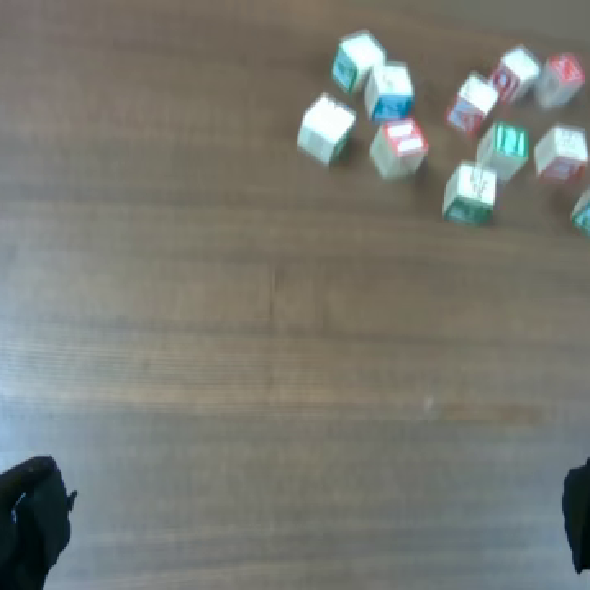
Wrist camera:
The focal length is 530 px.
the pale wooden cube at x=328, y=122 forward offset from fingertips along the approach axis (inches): 13
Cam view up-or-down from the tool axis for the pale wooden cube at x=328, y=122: up
